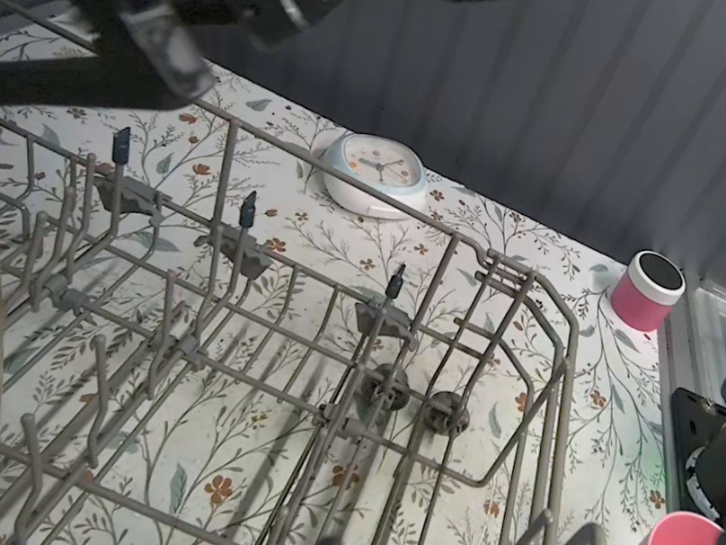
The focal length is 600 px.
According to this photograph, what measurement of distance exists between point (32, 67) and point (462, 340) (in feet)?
1.362

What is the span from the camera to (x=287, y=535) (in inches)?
15.53

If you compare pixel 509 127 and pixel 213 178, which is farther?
pixel 509 127

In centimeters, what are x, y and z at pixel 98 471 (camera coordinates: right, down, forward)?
(-14.1, 10.3, 40.8)

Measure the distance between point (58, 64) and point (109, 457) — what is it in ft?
0.961

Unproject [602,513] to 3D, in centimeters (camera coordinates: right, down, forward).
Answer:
(18.5, 17.3, 44.8)

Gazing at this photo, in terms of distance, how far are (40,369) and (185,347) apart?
0.087 metres

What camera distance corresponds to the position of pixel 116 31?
0.151 meters

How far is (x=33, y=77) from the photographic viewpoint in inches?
6.82

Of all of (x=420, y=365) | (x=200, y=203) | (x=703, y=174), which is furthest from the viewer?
(x=703, y=174)

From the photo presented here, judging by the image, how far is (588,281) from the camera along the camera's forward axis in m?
0.638

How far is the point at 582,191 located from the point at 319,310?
364mm

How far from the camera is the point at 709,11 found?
0.531 m

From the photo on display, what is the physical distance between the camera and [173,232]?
54.9 centimetres

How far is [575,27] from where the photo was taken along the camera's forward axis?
593 mm

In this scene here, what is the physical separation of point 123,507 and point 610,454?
0.345 metres

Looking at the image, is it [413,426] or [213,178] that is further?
[213,178]

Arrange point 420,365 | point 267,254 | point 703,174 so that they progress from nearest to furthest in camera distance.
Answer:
point 267,254, point 420,365, point 703,174

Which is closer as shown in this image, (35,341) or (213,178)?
(35,341)

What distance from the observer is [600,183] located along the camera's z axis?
0.683 meters

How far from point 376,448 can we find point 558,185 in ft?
1.318

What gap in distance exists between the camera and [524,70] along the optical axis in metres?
0.641

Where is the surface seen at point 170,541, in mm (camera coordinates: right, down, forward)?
(-98, 137, 389)
